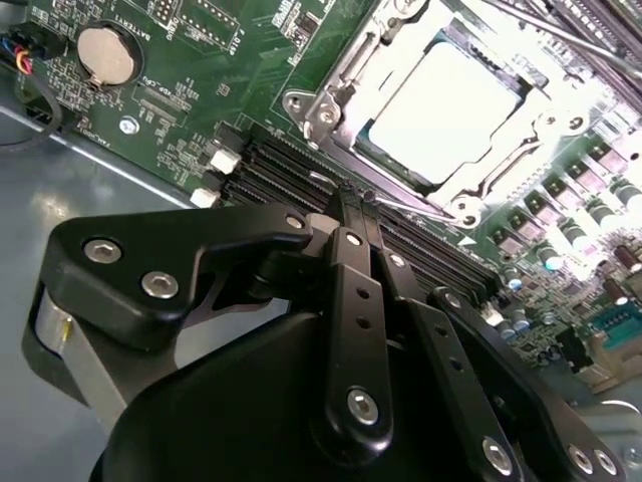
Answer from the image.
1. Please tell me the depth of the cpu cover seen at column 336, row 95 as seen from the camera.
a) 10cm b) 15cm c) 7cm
b
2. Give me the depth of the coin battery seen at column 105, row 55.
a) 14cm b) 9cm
a
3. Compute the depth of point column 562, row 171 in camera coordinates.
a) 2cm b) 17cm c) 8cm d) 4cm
b
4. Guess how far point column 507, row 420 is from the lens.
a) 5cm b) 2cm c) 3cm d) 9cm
d
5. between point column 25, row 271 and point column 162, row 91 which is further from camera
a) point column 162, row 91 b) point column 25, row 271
b
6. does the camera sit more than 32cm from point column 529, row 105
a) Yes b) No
b
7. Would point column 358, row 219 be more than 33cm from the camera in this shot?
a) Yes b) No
b
